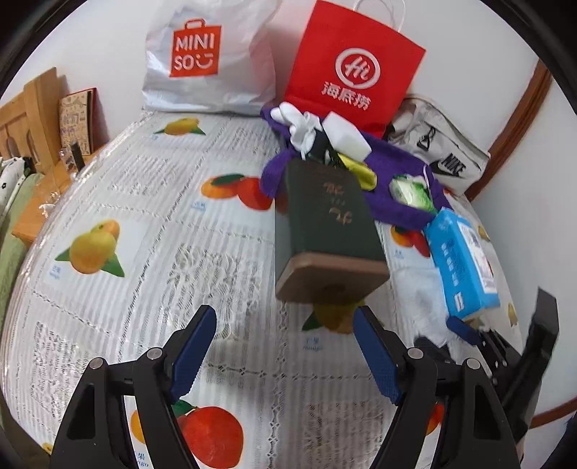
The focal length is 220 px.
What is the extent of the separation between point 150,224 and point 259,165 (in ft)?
0.52

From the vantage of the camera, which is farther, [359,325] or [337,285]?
[337,285]

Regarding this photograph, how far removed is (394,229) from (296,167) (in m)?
0.17

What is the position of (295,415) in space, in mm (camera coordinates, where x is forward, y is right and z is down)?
(134, 8, 124)

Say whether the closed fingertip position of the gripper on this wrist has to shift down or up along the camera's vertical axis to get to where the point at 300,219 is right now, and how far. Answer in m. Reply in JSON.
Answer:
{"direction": "up", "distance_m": 0.057}

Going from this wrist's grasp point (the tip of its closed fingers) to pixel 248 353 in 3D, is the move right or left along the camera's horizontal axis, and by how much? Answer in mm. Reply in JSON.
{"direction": "left", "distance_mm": 27}

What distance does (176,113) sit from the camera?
313 millimetres

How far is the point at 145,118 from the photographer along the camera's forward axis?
290 millimetres

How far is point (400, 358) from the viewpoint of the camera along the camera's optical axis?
2.71 inches

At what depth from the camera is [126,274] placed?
0.506 ft

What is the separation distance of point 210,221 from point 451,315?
31.8cm

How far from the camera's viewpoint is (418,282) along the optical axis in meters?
0.24

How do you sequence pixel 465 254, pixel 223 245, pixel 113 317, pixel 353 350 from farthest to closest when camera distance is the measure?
1. pixel 465 254
2. pixel 223 245
3. pixel 353 350
4. pixel 113 317

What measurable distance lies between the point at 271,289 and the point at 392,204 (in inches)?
7.44

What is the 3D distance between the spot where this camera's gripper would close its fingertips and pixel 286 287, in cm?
3.2

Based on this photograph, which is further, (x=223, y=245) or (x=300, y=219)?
(x=223, y=245)

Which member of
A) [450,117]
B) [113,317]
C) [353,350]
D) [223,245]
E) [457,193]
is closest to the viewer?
[113,317]

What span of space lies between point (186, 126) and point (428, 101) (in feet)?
1.62

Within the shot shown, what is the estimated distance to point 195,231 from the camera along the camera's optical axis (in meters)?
0.20

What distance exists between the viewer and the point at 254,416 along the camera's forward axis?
12.7 cm

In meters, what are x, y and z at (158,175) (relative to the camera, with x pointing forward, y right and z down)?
(0.224, -0.152, -0.090)

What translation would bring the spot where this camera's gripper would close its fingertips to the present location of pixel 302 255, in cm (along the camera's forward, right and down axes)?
(1.1, 1.2, -3.1)

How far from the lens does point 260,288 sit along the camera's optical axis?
0.610 feet

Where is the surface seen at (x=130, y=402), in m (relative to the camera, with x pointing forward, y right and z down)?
(0.103, -0.112, 0.111)

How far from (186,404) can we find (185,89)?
41.6 cm

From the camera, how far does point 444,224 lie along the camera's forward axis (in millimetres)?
257

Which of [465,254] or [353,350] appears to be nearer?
[353,350]
